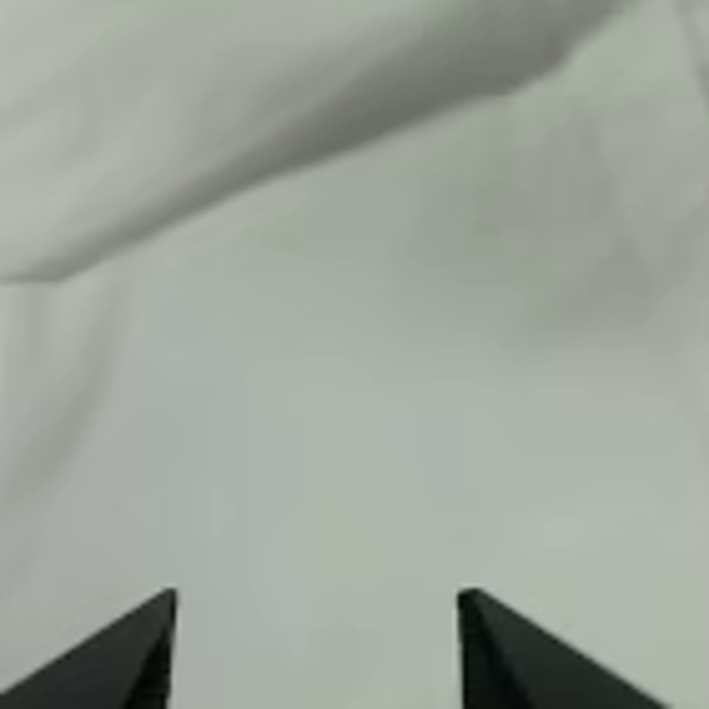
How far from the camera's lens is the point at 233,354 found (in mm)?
284

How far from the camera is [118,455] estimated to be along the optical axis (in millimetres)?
320

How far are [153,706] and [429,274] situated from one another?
111mm

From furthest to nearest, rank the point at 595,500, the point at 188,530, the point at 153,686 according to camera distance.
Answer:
the point at 188,530
the point at 595,500
the point at 153,686

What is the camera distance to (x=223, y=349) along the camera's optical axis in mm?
285

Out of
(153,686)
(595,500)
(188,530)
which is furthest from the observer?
(188,530)

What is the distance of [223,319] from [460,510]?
0.075m

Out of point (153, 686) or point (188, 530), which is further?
point (188, 530)

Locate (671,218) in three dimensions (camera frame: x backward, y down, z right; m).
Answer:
(-0.212, -0.024, 0.057)

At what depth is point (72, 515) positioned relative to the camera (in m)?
0.338

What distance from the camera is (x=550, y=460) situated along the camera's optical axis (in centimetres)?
24.0

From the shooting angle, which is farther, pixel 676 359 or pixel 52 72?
pixel 52 72

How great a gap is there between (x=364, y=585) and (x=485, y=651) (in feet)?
0.347

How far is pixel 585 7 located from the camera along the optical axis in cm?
21.0

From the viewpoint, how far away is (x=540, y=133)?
0.221 metres

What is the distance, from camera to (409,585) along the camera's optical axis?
0.271 metres

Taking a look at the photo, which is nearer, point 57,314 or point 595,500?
point 595,500

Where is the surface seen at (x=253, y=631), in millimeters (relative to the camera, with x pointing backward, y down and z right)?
(-307, 75, -27)

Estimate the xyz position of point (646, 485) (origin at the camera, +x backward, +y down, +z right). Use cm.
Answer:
(-22.9, 2.6, 5.7)

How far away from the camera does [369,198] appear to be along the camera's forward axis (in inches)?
9.77

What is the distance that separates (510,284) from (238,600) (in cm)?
12.6

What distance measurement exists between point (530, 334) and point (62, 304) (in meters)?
0.142

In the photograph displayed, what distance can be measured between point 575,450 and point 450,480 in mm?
33
